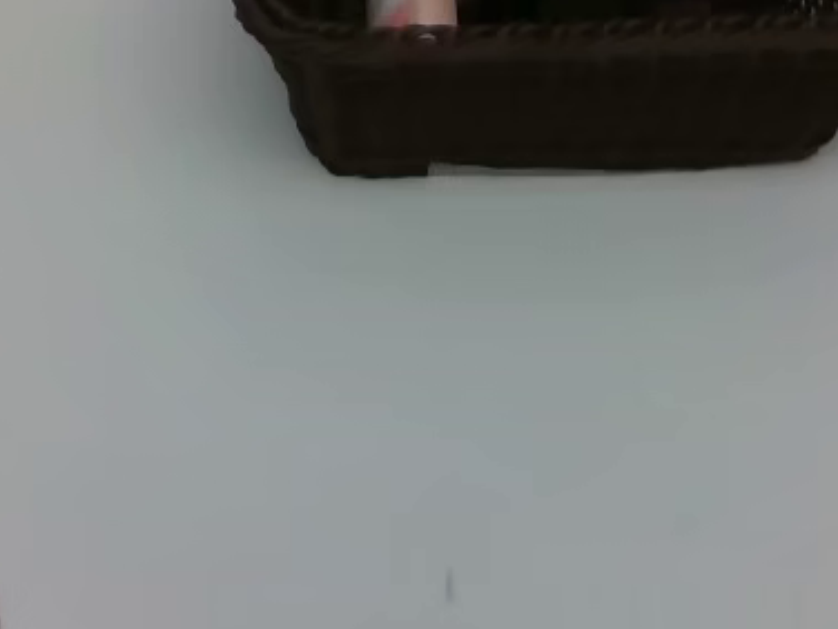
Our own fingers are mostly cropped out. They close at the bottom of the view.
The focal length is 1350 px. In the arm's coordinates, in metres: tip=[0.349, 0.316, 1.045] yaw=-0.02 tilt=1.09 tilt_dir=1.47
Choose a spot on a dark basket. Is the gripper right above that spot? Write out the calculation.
Dark basket: pixel (611, 97)
Spot straight below the gripper: below the image
Gap right in the image ≈ 0.123 m
Gap up in the image ≈ 0.348 m
Image right, in the arm's axes = (cos(yaw), sin(yaw)) = (cos(-0.02), sin(-0.02)) = (1.000, -0.020)
Image up, in the arm's axes = (-sin(yaw), cos(yaw)) = (0.020, 1.000)
Move = gap right * image right + gap up * image up = 0.123 * (1.000, -0.020) + 0.348 * (0.020, 1.000) = (0.130, 0.346) m
New position = tip + move = (0.349, 0.316) + (0.130, 0.346) = (0.479, 0.662) m
Distance to move = sqrt(0.130^2 + 0.346^2) = 0.370 m
Lined up (within 0.02 m)? 0.370 >= 0.02, so no
